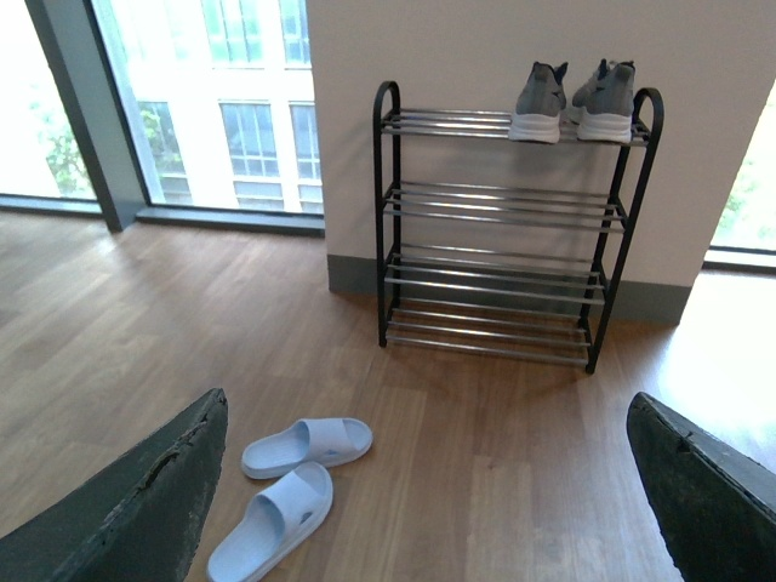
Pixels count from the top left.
Operator: Measure how far the shoe rack at x=443, y=302 and the grey sneaker at x=540, y=106 are from each other. Tell me briefly.
Robot: Estimated: 62.1 cm.
Operator: Let me know the depth of the shoe rack. Answer in a sentence.
Robot: I'd estimate 128.0 cm.
Operator: the grey sneaker at x=540, y=106 broader than 20 cm
Robot: no
Operator: Need to know how long the grey sneaker at x=540, y=106 is before moving on. Tell me briefly.
Robot: Around 11.5 cm, longest side.
